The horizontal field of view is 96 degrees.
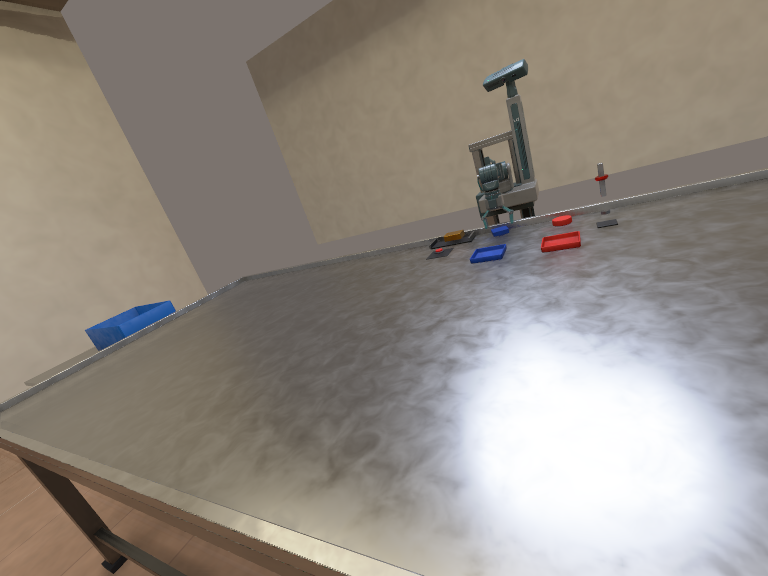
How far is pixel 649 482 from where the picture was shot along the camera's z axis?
387 mm

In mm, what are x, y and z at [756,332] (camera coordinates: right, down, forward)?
(582, 70, 538)

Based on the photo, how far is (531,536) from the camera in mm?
375

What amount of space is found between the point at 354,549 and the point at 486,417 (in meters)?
0.265

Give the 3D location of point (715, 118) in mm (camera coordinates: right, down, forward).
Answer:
(4981, -2547, 5178)

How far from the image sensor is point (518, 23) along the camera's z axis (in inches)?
224.31

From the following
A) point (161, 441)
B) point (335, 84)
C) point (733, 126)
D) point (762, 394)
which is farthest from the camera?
point (335, 84)

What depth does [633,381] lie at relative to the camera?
0.526 metres

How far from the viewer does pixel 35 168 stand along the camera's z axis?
423.8 cm

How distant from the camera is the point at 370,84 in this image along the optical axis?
712.9 centimetres

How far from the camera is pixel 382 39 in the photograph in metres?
6.676

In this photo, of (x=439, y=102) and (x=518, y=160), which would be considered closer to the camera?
(x=518, y=160)

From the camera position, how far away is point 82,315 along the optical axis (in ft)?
14.633

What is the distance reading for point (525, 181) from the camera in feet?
7.397

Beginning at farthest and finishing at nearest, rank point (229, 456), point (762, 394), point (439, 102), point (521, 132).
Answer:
point (439, 102), point (521, 132), point (229, 456), point (762, 394)

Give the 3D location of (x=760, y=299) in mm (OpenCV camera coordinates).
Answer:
(660, 20, 604)

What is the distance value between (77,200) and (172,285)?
1.598 meters

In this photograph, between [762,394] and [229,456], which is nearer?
[762,394]

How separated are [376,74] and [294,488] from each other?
26.091 feet

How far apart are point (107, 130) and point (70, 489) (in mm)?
5327

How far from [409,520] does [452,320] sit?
20.84 inches

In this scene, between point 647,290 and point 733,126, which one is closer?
point 647,290

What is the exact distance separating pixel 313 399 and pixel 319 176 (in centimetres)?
852.3
